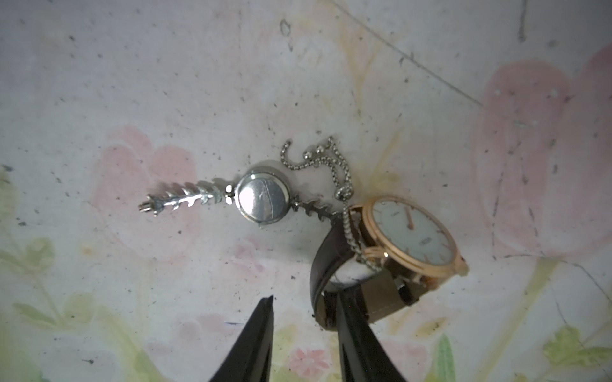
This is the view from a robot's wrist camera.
Question: Which direction, left or right, aligns the end effector with the brown-strap watch?
Answer: Right

Question: Vertical misalignment, gripper frame, to the brown-strap watch: how much and which way? Roughly is fine.
Answer: Up by 35mm

